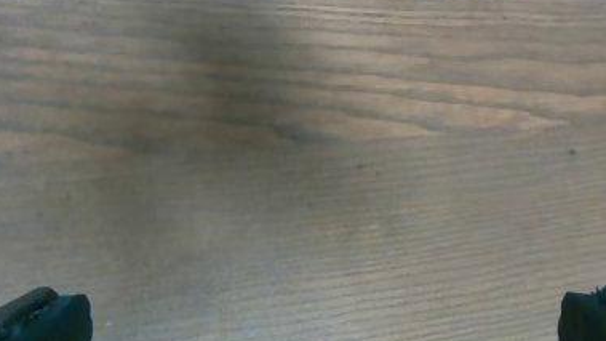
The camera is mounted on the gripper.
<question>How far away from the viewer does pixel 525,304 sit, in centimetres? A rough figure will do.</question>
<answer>about 31 centimetres</answer>
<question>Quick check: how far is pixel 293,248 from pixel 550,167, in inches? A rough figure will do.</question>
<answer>about 7 inches</answer>
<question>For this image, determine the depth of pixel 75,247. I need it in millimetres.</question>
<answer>about 260 millimetres</answer>
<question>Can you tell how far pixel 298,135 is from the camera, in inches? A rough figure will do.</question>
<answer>about 12 inches</answer>
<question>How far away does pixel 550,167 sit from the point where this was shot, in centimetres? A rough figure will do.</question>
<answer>about 34 centimetres</answer>
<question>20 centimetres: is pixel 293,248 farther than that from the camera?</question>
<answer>yes</answer>
